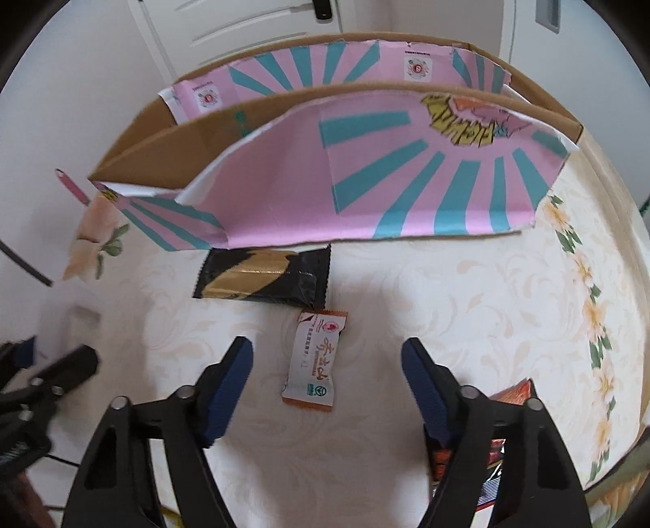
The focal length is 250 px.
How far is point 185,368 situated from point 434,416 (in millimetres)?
149

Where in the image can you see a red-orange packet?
[498,442]

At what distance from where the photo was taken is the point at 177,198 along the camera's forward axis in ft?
0.341

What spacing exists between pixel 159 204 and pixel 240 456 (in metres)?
0.164

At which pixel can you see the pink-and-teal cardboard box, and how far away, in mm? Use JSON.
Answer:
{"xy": [364, 172], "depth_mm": 115}

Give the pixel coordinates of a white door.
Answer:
[244, 33]

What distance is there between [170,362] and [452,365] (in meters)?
0.182

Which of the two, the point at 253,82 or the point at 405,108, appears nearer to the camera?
the point at 405,108

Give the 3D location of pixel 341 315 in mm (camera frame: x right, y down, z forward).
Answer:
(9, 21, 140)

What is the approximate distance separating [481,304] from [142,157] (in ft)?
0.702

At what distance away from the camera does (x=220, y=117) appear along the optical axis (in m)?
0.085

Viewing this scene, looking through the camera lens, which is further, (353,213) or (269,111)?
(353,213)

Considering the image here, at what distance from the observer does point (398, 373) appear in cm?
12.3

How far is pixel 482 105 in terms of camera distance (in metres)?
0.071

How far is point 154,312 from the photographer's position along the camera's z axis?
16.4 centimetres

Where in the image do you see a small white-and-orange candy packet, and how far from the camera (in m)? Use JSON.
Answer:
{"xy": [314, 360], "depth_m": 0.126}

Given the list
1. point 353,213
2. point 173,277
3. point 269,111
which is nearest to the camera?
point 269,111

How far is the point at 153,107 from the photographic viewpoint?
5.85 inches

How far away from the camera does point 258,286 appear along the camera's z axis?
5.92 inches

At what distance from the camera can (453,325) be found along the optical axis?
12.9 cm

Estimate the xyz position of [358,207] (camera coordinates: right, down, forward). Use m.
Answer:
(0.019, -0.041, 0.141)

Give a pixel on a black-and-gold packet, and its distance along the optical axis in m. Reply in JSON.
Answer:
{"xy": [264, 276], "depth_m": 0.152}
